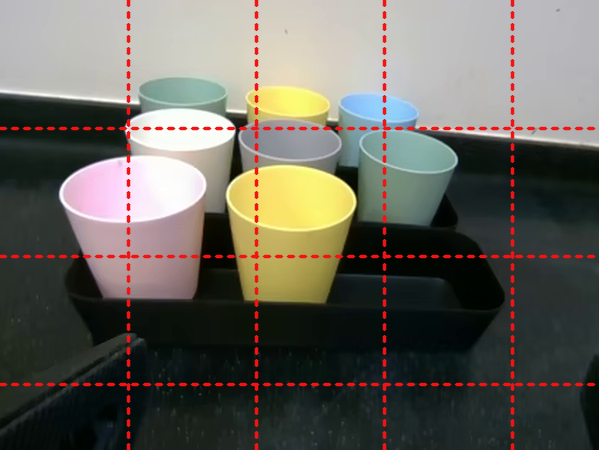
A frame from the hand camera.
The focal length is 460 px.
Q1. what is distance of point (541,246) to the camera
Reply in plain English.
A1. The depth is 40.8 centimeters.

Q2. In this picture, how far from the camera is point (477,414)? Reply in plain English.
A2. Around 25.8 centimeters.

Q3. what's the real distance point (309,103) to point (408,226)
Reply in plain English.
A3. Estimated: 18.8 centimeters.

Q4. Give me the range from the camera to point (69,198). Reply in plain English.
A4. About 26.2 centimeters from the camera.

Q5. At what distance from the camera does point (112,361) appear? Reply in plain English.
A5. Maybe 9.8 centimeters.

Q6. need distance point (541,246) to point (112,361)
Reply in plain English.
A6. My estimate is 40.9 centimeters.

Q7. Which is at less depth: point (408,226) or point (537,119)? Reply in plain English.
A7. The nearer one is point (408,226).

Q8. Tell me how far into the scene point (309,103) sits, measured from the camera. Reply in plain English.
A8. The depth is 45.7 centimeters.

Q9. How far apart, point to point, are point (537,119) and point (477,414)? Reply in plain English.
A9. I'd say 37.4 centimeters.

